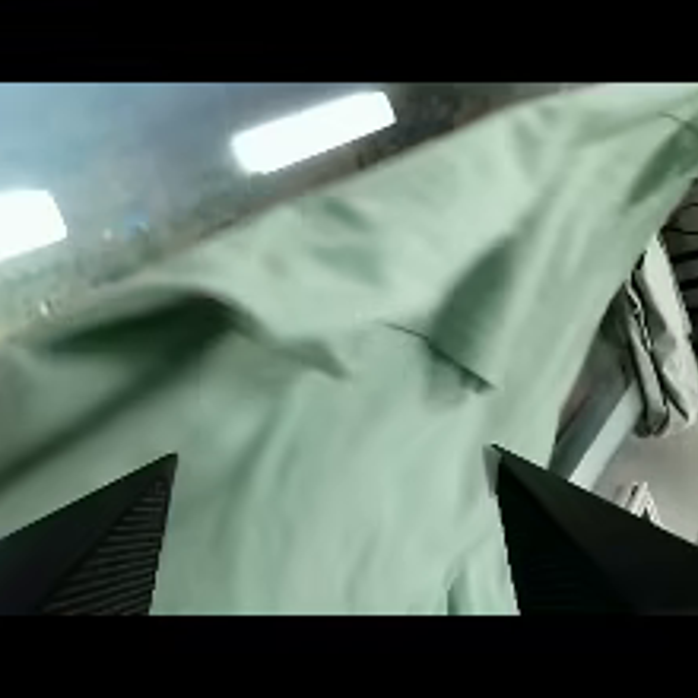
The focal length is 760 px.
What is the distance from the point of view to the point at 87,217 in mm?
428

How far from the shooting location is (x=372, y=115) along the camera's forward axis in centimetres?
64.0

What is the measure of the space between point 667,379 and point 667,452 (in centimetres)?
10.2

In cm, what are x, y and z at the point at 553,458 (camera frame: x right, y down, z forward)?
(21.8, 11.7, 81.6)

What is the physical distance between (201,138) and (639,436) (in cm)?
70.4

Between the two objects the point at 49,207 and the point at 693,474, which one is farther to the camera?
the point at 693,474

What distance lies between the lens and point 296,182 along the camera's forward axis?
0.558 meters

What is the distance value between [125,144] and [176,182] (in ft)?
0.128

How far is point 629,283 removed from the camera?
964 mm

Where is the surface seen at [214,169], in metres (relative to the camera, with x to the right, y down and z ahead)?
(-0.089, -0.119, 0.503)

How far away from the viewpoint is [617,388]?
949 mm

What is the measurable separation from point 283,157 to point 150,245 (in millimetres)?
142

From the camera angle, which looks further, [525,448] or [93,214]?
[525,448]

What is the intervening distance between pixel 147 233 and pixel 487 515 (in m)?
0.375

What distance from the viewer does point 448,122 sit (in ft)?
2.385

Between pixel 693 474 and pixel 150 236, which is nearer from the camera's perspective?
pixel 150 236

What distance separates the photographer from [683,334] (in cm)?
100.1

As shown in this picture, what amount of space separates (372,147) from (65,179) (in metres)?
0.284

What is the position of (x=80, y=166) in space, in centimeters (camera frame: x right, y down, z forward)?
(-15.3, -10.4, 43.1)

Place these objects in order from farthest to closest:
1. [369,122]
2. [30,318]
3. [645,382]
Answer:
[645,382] → [369,122] → [30,318]

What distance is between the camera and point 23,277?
1.291 feet

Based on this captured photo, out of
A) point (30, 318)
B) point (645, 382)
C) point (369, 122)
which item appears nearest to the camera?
point (30, 318)

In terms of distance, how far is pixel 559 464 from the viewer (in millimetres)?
818
